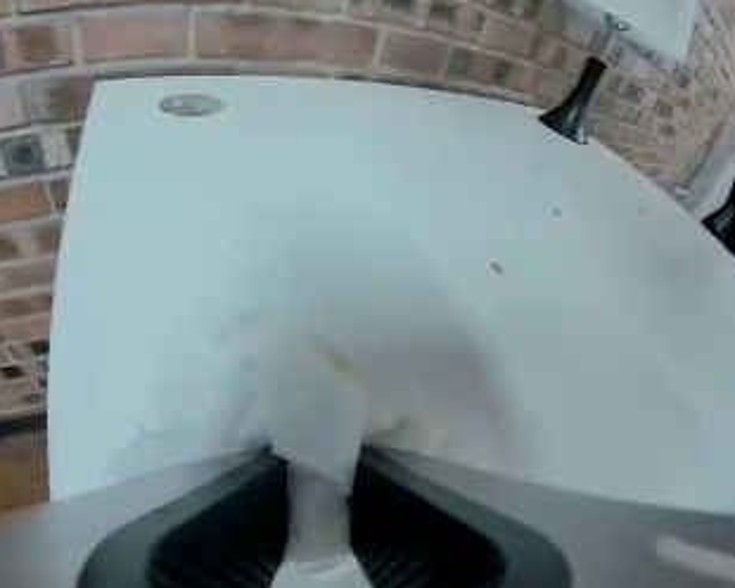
Between pixel column 22, row 169 and pixel column 62, row 333, what's closest to the camera? Format: JSON
=> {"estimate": "pixel column 62, row 333"}
Distance, pixel column 136, row 53 to the white table at pixel column 489, row 243 (millimetres)? Format: JSON
=> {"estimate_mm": 385}
Do you think pixel column 468, row 15 or the white table at pixel column 489, row 243 is closer to the camera? Format: JSON
=> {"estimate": "white table at pixel column 489, row 243"}
is pixel column 627, row 205 more distant from the lens than pixel column 136, row 53
Format: JSON
=> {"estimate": true}
How far back from the lens is pixel column 311, row 584 (millimetres)? Format: JSON
=> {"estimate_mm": 87}
Depth estimate for pixel column 392, row 162, please. (in millimetres) Format: JSON
=> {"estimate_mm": 284}
